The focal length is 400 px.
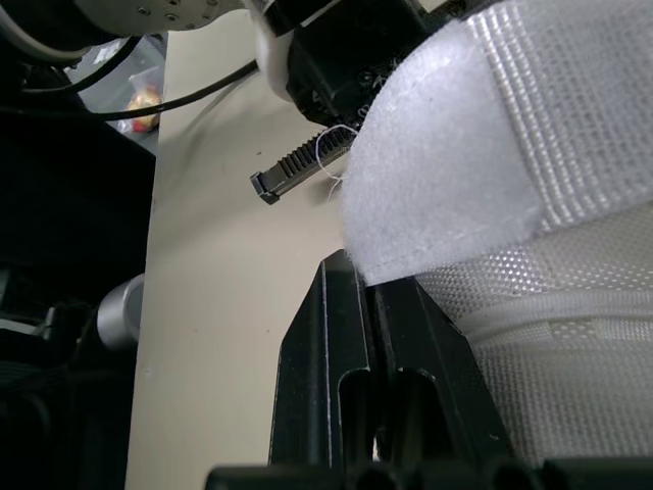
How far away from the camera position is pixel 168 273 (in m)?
0.22

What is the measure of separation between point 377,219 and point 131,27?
0.588ft

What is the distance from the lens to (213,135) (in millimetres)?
253

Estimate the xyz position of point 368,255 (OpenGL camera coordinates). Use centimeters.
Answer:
(0.7, -0.2, -7.2)

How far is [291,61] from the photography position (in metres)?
0.13

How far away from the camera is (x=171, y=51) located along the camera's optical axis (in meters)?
0.31

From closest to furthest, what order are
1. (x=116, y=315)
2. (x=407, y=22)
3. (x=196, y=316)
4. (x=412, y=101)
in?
(x=412, y=101), (x=407, y=22), (x=196, y=316), (x=116, y=315)

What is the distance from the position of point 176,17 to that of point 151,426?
191 mm

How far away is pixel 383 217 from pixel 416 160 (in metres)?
0.01

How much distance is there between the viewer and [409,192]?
6.3 centimetres

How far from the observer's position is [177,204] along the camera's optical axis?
24.3cm

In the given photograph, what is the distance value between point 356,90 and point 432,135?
0.07 metres

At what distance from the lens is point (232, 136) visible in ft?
0.81

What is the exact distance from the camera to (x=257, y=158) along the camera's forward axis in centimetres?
22.9

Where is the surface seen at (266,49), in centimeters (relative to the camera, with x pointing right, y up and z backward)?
(-1.9, 6.2, -12.6)

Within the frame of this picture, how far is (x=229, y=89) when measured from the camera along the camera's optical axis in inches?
10.37

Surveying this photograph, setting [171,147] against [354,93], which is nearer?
[354,93]

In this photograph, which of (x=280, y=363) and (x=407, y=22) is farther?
(x=407, y=22)

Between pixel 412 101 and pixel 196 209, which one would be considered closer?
pixel 412 101

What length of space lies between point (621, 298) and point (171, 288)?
20.1 centimetres

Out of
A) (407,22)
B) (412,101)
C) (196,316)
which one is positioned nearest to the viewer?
(412,101)

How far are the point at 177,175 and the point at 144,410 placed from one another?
139 millimetres

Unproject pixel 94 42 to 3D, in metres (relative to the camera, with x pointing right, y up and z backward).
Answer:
(-0.114, 0.100, -0.194)
